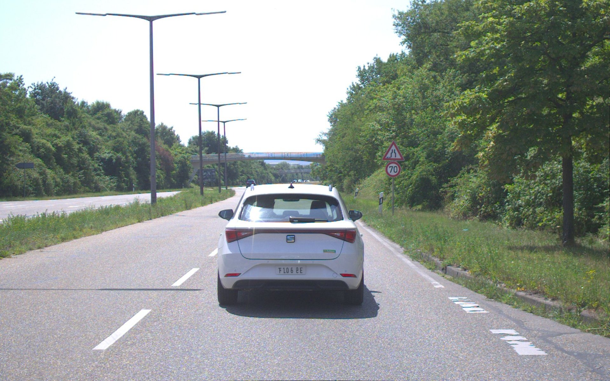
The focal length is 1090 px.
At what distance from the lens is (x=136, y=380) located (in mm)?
8270

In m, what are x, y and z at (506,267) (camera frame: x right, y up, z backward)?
(2.87, -1.13, -15.39)

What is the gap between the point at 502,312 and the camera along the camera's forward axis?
41.1 ft

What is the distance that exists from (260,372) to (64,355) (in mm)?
1879

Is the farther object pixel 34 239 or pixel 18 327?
pixel 34 239

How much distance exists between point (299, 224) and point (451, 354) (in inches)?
104

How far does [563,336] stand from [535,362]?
175 centimetres

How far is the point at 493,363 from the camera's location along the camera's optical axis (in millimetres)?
9139

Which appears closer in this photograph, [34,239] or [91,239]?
[34,239]

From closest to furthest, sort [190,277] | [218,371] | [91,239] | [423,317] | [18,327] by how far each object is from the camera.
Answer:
1. [218,371]
2. [18,327]
3. [423,317]
4. [190,277]
5. [91,239]

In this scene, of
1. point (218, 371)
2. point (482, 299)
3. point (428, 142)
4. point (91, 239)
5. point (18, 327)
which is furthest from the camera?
point (428, 142)

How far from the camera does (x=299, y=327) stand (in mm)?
11288

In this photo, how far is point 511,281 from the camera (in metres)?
14.5

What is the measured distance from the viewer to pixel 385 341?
10.4 meters

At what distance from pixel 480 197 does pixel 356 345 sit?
29300 mm

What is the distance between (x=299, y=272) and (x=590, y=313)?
10.2 ft

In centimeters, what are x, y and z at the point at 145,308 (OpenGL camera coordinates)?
(-186, -143, -1288)

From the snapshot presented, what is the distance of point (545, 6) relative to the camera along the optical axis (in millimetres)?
19930

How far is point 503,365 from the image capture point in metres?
9.02

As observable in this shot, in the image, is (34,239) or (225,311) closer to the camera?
(225,311)

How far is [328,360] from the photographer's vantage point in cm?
930

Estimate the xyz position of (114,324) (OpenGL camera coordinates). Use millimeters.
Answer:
(-1966, -1434, -11373)

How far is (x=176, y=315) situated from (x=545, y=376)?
16.4ft
